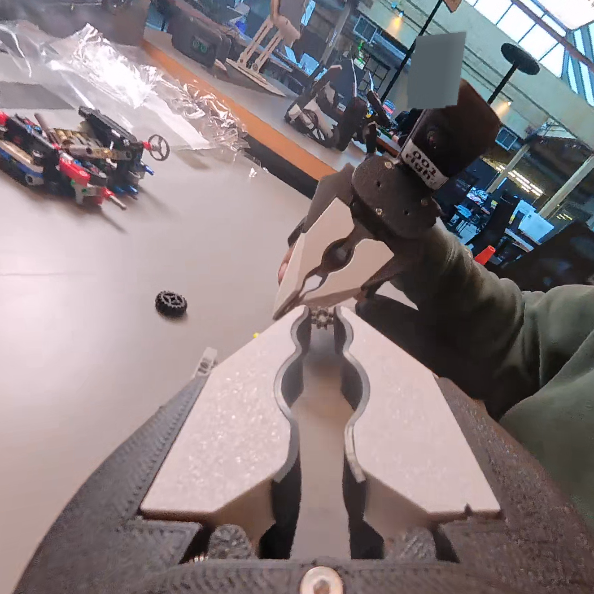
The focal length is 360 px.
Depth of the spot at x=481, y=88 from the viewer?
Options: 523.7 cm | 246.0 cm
523.7 cm
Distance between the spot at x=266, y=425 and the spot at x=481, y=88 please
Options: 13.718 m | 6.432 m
6.432 m
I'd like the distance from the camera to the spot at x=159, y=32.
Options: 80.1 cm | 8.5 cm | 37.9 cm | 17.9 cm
80.1 cm
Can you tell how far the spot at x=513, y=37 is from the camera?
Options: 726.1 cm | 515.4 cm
515.4 cm
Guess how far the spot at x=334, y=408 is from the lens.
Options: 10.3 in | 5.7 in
10.3 in
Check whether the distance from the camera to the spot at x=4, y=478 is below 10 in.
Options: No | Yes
Yes
